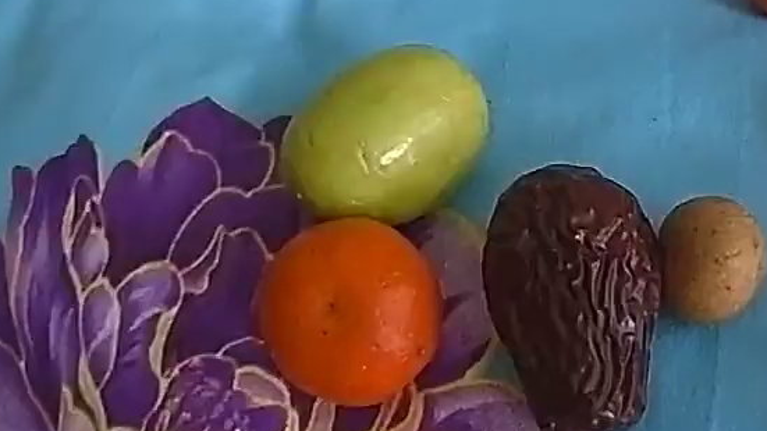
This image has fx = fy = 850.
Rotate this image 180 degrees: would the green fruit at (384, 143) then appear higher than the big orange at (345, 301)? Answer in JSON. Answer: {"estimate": "no"}
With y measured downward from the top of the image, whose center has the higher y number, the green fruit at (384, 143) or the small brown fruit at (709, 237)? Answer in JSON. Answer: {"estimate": "the small brown fruit"}
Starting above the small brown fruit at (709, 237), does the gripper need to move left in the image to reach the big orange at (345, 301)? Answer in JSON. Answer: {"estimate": "yes"}
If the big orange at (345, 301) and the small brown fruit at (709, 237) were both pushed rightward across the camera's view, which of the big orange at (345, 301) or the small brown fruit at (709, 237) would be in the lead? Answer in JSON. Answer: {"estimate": "the small brown fruit"}
